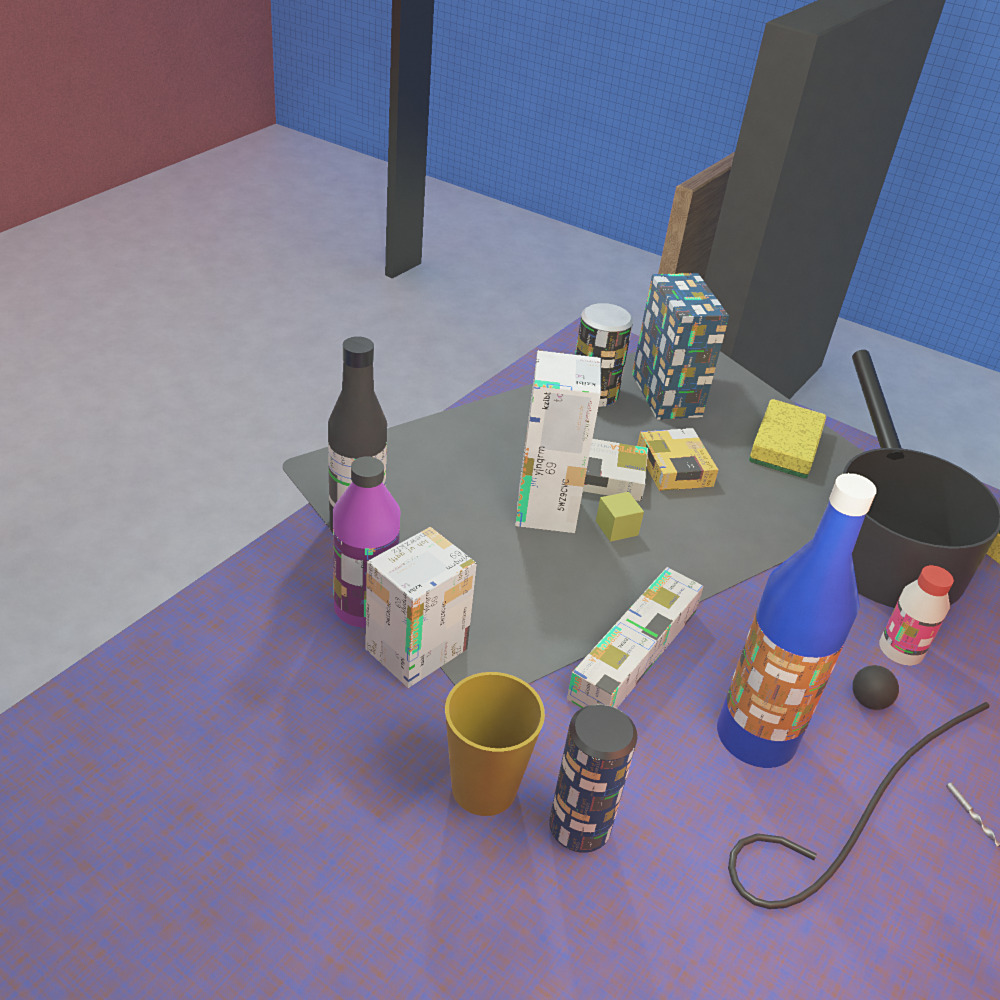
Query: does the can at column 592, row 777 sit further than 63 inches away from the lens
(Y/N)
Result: N.
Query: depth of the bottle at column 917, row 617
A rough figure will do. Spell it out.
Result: Forty-one inches.
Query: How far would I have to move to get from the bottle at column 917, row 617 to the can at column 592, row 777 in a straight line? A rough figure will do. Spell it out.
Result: Seventeen inches.
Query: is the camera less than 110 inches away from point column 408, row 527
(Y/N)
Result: Y.
